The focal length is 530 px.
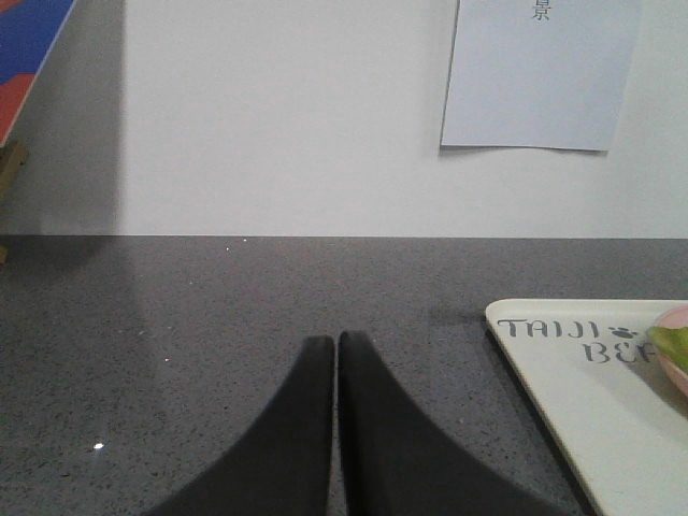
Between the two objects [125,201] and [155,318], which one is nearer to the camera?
[155,318]

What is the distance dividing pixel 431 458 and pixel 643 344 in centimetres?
41.1

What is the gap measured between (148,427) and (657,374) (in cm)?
33.8

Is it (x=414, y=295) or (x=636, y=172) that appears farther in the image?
(x=636, y=172)

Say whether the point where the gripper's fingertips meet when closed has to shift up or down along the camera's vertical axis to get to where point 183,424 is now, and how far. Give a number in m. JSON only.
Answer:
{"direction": "down", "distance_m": 0.082}

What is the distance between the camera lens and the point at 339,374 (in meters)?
0.10

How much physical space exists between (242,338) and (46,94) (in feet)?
1.28

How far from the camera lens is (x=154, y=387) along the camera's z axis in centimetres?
35.0

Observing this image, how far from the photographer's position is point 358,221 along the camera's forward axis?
2.161 ft

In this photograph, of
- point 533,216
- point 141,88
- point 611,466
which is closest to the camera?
point 611,466

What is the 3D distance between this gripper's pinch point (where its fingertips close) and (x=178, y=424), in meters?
0.23

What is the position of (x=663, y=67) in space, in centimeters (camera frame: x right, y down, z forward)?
(38.6, -19.2, 61.6)

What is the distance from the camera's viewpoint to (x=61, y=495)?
10.19 inches

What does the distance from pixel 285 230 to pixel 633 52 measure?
454 mm

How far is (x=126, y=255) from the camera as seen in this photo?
59.0cm

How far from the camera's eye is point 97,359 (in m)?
0.38

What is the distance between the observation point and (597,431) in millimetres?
312

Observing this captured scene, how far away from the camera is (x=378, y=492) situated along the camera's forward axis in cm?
6.1

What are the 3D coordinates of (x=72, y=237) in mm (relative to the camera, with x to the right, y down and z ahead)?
(-313, 5, 649)

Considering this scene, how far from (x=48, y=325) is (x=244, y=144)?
294 millimetres

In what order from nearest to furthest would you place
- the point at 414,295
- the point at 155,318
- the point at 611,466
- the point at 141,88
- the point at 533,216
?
the point at 611,466, the point at 155,318, the point at 414,295, the point at 141,88, the point at 533,216

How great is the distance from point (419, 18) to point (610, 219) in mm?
343

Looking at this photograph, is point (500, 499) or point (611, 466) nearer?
point (500, 499)

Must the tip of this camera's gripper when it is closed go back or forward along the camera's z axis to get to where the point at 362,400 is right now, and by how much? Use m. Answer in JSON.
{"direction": "back", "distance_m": 0.035}

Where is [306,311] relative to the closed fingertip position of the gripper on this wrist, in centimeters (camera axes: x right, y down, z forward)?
(-2.1, 3.8, 34.3)

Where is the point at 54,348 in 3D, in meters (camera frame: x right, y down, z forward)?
(-0.204, 0.085, 0.394)

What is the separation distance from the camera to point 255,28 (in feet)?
1.95
